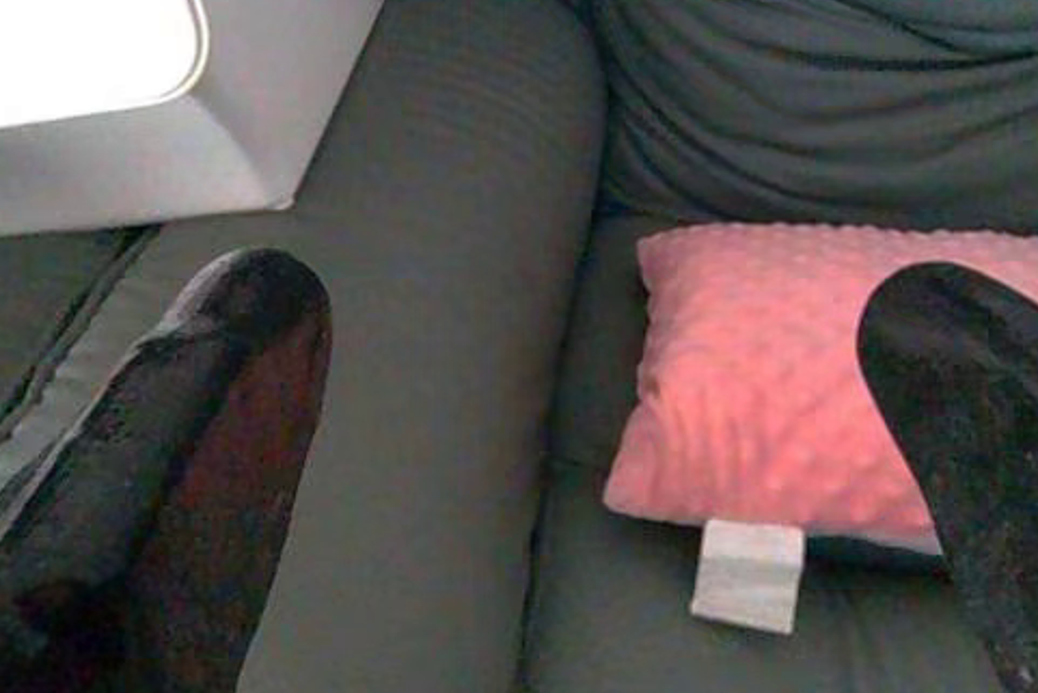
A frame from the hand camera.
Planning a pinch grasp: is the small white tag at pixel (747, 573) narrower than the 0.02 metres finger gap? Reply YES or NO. NO
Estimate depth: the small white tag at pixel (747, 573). approximately 0.394 metres
